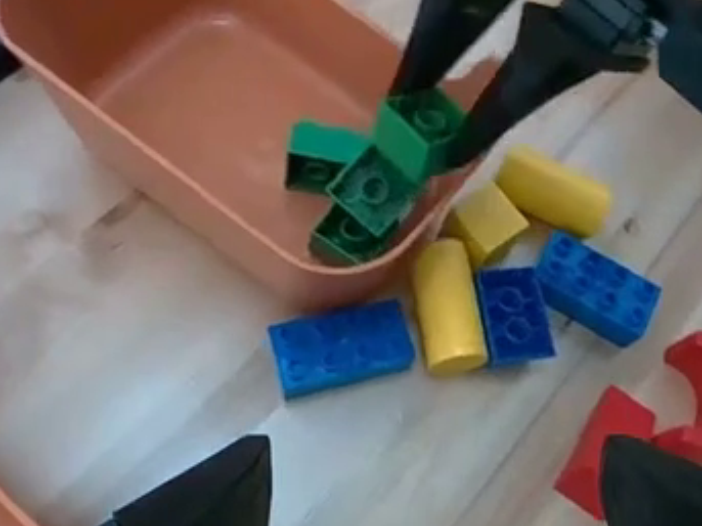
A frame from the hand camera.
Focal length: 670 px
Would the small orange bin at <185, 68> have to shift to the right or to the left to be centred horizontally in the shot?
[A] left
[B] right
B
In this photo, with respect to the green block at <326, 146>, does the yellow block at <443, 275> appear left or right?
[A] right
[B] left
A
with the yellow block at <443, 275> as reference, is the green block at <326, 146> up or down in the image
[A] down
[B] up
B
